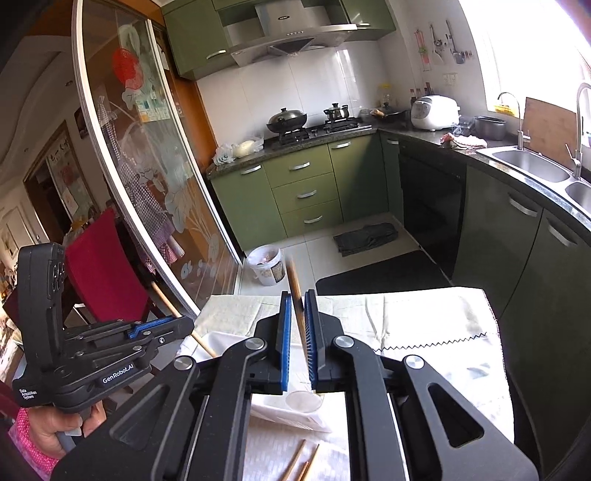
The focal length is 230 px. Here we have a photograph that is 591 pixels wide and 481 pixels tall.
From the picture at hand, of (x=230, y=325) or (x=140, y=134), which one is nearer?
(x=230, y=325)

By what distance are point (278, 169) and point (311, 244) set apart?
65.4cm

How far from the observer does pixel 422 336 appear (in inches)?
11.55

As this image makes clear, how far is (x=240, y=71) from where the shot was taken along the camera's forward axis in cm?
151.7

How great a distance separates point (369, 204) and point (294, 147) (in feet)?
2.449

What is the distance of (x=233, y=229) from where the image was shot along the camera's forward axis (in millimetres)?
1750

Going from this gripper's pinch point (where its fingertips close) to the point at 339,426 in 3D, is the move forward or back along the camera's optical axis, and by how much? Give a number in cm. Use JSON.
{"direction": "forward", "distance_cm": 9.4}

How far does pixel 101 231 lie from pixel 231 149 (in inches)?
45.30

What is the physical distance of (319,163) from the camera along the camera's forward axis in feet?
4.950

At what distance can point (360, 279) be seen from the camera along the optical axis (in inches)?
53.78

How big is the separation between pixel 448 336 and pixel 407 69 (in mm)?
1935

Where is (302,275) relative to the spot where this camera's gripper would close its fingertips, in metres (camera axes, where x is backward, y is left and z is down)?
(-1.433, -0.060, 0.180)

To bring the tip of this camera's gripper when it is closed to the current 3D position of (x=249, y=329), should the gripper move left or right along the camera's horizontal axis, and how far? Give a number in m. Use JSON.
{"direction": "left", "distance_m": 0.086}

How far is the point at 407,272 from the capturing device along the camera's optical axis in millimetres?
1279

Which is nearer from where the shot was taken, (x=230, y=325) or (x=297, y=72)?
(x=230, y=325)

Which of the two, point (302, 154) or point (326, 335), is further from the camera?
point (302, 154)

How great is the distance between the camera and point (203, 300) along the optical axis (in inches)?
42.35

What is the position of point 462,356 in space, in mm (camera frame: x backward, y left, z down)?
(-238, -251, 166)

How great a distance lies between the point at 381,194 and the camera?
1.674 meters

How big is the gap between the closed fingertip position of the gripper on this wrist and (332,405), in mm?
225

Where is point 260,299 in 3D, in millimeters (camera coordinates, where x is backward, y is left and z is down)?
(-473, 71, 117)

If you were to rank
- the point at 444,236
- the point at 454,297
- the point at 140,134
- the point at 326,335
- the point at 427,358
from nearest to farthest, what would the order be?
1. the point at 326,335
2. the point at 427,358
3. the point at 454,297
4. the point at 140,134
5. the point at 444,236

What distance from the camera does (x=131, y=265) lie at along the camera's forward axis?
3.762ft

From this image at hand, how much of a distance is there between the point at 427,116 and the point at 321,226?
114.2 centimetres

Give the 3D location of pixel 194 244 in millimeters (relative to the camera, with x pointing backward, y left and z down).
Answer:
(-1158, 537, 0)

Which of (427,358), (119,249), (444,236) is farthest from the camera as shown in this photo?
(444,236)

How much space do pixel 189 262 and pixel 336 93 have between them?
71.35 inches
